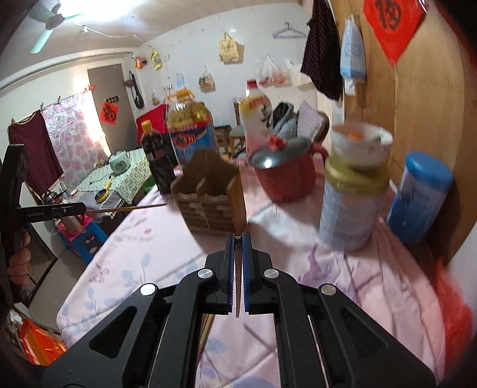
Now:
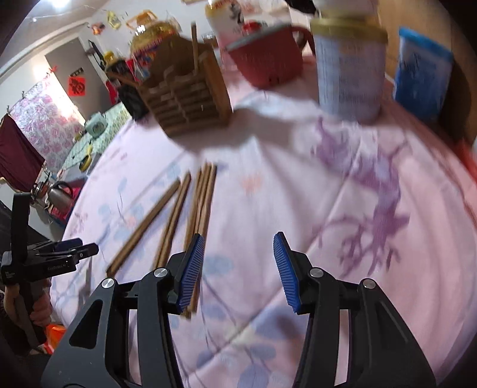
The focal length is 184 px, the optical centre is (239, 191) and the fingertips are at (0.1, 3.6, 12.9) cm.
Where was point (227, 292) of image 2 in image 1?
[219, 363]
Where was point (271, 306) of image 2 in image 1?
[246, 375]
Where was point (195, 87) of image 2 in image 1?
[220, 208]
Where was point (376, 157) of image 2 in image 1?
[347, 288]
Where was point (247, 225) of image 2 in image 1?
[241, 326]
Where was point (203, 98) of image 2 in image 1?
[225, 217]
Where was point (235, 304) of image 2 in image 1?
[223, 371]
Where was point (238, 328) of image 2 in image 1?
[222, 384]
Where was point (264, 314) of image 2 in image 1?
[241, 379]
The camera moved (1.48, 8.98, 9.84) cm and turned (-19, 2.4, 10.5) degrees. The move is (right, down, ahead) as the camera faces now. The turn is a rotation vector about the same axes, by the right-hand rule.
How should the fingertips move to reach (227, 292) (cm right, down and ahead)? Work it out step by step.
Match in image 1: (219, 363)
Lens distortion: too large to triangulate
Estimated depth ≈ 16.4 cm
Right of the camera ≈ -1.2 cm
Down from the camera ≈ 10.2 cm
From the fingertips = (right, down, depth) - fingertips = (-1.2, 10.2, 16.4) - (0.1, 3.6, 12.9) = (-1.3, 6.6, 3.5) cm
Between the fingers? no
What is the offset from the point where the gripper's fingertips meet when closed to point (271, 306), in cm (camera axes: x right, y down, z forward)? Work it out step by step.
Match in image 1: (246, 375)
Lens distortion: too large to triangulate
Estimated depth ≈ 14.5 cm
Right of the camera ≈ 3.0 cm
Down from the camera ≈ 10.8 cm
From the fingertips = (right, down, depth) - fingertips = (3.0, 10.8, 14.5) - (0.1, 3.6, 12.9) = (2.9, 7.2, 1.6) cm
Between the fingers? no
